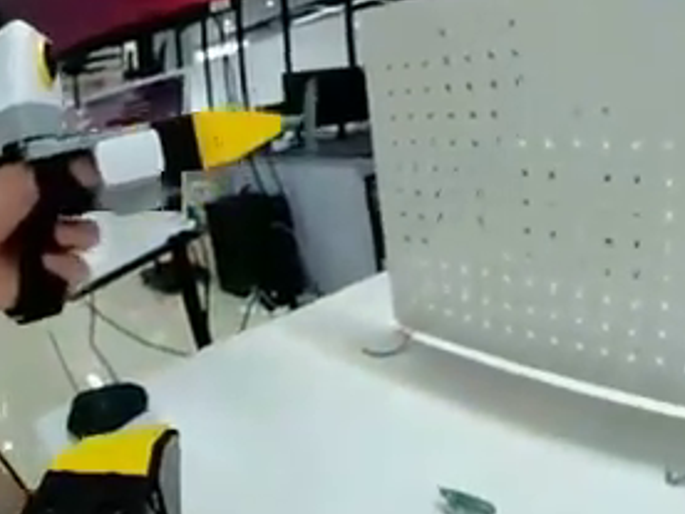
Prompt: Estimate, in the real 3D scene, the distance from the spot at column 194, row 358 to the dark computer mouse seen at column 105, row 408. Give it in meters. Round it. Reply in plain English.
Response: From the spot at column 194, row 358 to the dark computer mouse seen at column 105, row 408 it is 0.16 m.

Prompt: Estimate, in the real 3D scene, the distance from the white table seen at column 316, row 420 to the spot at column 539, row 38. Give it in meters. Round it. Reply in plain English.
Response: From the white table seen at column 316, row 420 to the spot at column 539, row 38 it is 0.39 m.

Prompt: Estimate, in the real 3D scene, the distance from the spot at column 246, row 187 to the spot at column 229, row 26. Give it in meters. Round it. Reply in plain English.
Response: From the spot at column 246, row 187 to the spot at column 229, row 26 it is 3.64 m.

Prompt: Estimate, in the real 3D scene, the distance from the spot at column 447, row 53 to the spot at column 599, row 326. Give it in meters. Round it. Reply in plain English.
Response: From the spot at column 447, row 53 to the spot at column 599, row 326 it is 0.28 m.

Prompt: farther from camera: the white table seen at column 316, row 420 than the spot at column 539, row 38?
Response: Yes.

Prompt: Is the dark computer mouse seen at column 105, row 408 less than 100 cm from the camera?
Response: Yes.

